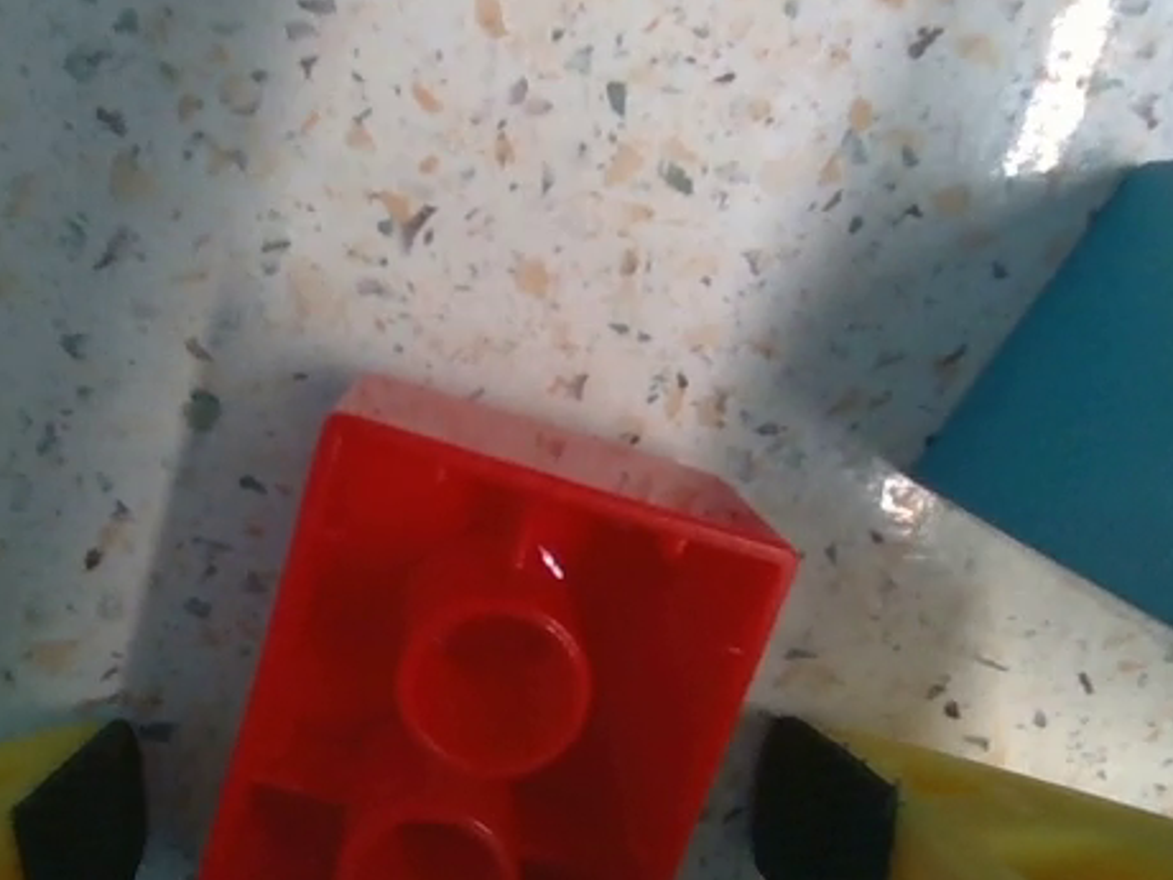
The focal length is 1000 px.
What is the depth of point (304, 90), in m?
0.08
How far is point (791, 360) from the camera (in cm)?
8.4
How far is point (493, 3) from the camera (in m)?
0.08
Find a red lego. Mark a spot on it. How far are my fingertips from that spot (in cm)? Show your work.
Where the fingertips would meet: pixel (457, 779), depth ≈ 9.3 cm
Red lego: pixel (526, 613), depth ≈ 6.2 cm
Ahead = object depth - fingertip depth = 6.2 - 9.3 = -3.1 cm
Right of the fingertips ≈ 0.4 cm
Down from the fingertips ≈ -2.2 cm
Straight-line distance = √(ahead² + right² + down²) = √((-3.1)² + 0.4² + (-2.2)²) = 3.8 cm
